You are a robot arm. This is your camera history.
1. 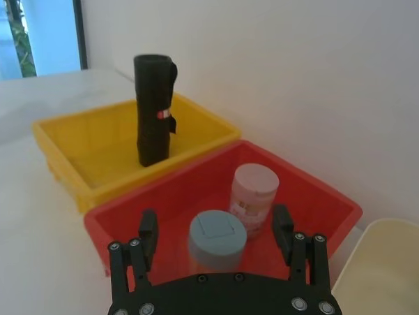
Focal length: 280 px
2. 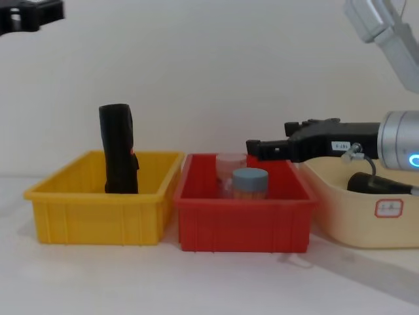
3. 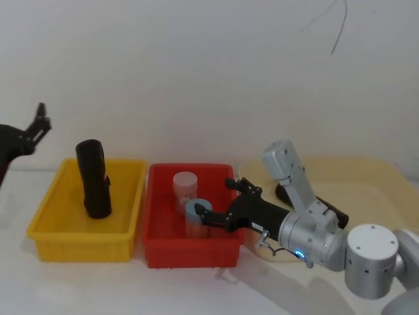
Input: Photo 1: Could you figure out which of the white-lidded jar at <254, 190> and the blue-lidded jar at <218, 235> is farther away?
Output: the white-lidded jar
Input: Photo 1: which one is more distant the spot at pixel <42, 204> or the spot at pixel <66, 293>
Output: the spot at pixel <42, 204>
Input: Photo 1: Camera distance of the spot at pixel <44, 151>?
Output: approximately 31.6 centimetres
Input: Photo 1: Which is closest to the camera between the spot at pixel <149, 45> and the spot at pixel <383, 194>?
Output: the spot at pixel <383, 194>
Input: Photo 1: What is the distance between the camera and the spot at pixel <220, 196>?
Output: approximately 38.7 centimetres
